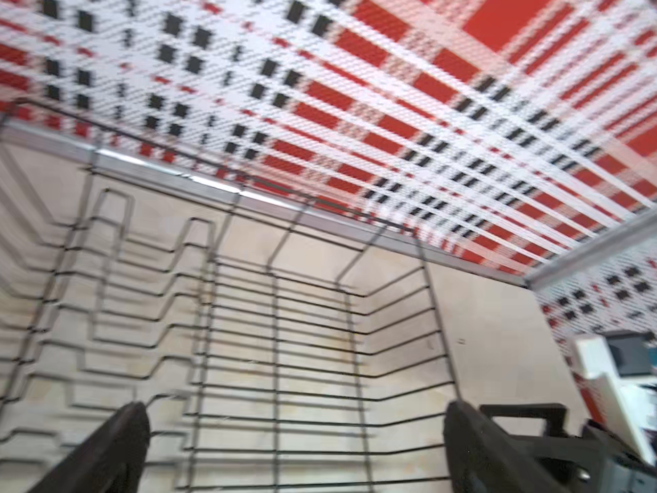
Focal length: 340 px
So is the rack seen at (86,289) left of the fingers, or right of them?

left

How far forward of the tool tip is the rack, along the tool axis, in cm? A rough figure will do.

22 cm

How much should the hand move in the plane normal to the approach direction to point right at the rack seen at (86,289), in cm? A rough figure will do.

21 cm left, 12 cm down

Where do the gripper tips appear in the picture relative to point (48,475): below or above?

above

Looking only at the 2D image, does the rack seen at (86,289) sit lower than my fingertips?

no

